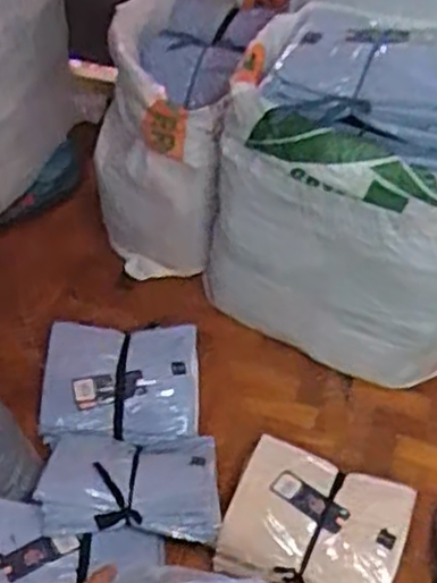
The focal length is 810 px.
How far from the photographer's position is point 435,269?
121.9cm

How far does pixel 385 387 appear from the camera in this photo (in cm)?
143.9

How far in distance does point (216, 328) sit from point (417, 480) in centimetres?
44.4

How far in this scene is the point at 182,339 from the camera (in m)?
1.40

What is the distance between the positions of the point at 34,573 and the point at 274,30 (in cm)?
87.3

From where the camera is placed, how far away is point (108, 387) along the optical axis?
134.0 cm

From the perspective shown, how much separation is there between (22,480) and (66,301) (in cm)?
41.9

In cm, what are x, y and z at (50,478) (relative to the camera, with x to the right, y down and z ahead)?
(-25.7, 28.6, 120.2)

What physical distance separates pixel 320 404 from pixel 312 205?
39.8cm

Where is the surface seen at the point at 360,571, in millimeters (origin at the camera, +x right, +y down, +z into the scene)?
(206, 408, 1164)

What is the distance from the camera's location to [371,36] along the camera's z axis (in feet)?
3.86

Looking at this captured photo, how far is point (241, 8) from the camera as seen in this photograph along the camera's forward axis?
155.7cm

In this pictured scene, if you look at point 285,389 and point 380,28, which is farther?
point 285,389

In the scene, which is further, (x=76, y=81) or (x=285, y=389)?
(x=76, y=81)

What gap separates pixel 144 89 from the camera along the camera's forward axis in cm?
128.5

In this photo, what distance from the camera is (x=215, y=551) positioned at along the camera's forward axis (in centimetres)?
117.4

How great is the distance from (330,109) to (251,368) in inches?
20.18

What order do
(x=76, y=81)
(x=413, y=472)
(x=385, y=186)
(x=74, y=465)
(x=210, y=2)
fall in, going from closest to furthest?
(x=385, y=186)
(x=74, y=465)
(x=413, y=472)
(x=210, y=2)
(x=76, y=81)

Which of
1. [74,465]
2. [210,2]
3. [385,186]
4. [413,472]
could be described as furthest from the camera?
[210,2]

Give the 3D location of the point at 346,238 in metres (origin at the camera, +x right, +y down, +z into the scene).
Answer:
(0.185, -0.074, 1.213)

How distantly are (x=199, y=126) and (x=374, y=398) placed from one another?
55.1cm

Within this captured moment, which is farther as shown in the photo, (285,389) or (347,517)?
(285,389)

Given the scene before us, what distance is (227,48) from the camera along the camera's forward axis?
148.1cm
